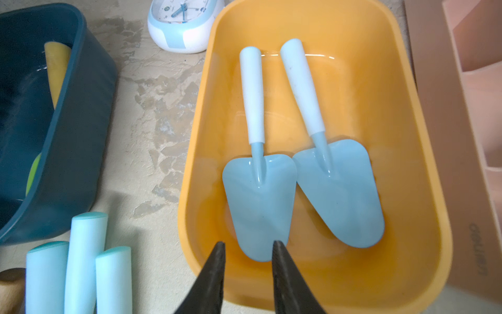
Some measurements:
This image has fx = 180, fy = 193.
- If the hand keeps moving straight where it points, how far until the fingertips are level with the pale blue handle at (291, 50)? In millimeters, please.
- approx. 162 mm
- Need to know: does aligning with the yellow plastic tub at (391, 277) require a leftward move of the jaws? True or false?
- false
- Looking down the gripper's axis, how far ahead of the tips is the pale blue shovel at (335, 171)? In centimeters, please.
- approx. 8.1 cm
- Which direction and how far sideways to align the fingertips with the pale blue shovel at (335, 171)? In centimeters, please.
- right by 8.1 cm
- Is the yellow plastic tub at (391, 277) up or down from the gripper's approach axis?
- down
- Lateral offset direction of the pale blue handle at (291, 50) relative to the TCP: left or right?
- right
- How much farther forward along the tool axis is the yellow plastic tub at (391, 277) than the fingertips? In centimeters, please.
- approx. 0.7 cm
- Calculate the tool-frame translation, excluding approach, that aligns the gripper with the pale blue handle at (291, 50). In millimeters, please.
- right by 47 mm, up by 98 mm
